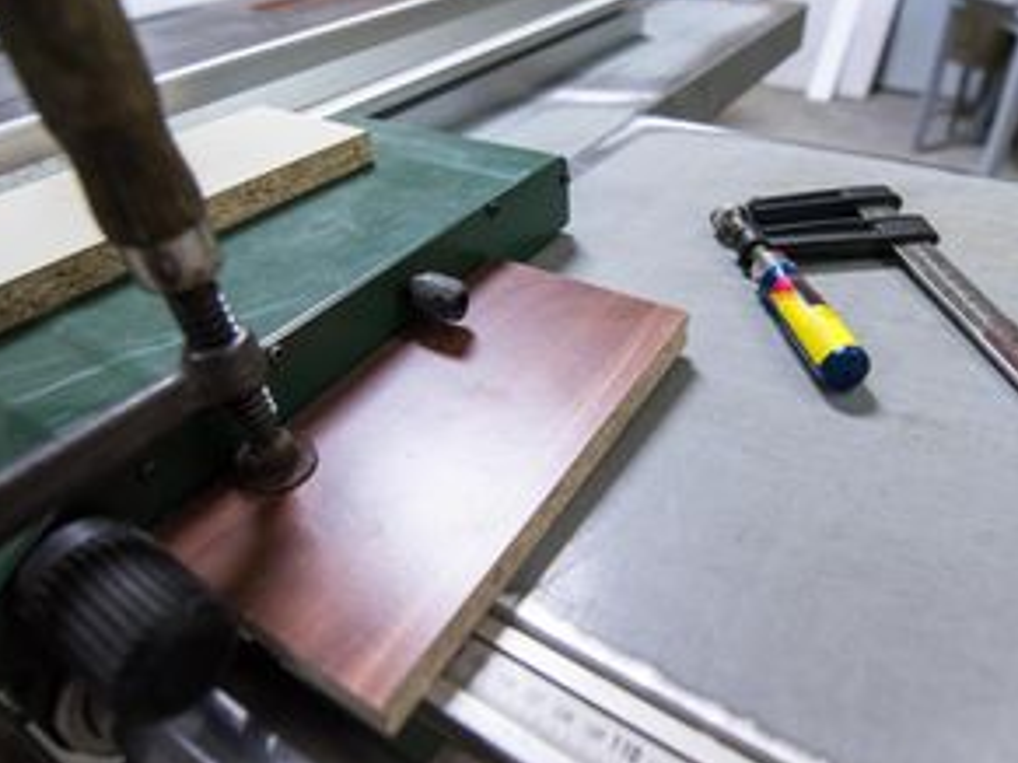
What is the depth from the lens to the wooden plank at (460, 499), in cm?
44.0
